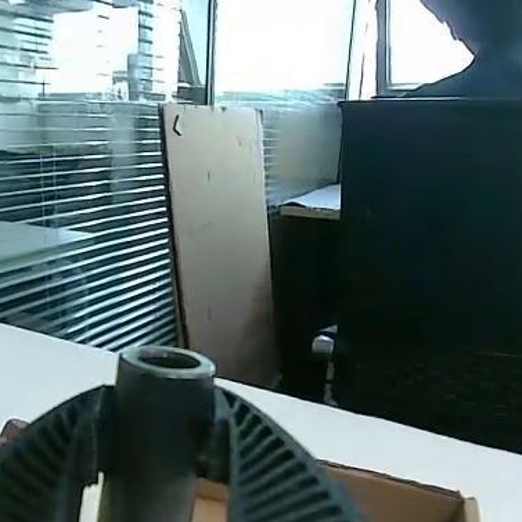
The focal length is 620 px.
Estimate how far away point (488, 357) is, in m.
0.719
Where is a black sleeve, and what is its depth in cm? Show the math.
Location: (158, 454)
Edge pixels: (115, 444), (198, 455)
Apparent span = sqrt((198 - 115)**2 + (455 - 444)**2) = 84 px
Real span ~ 1.6 cm
Distance from the camera = focal length * real span / apparent span = 620 * 1.6 / 84 = 11.8 cm
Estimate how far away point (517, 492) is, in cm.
38.7
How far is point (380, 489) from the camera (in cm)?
32.0
